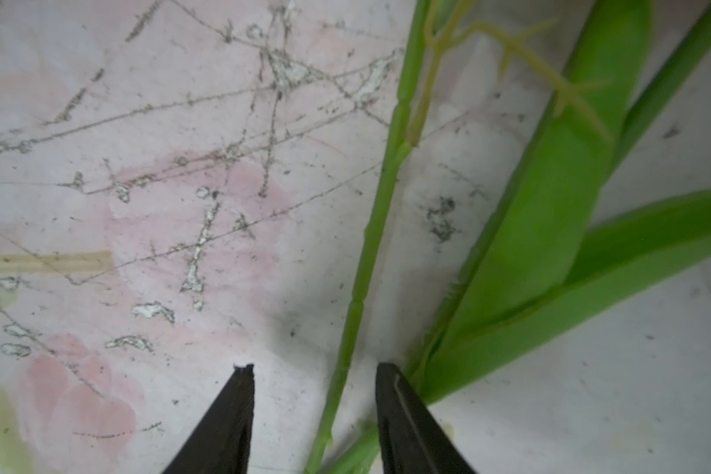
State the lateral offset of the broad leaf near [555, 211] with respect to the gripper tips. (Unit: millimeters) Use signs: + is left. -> -58
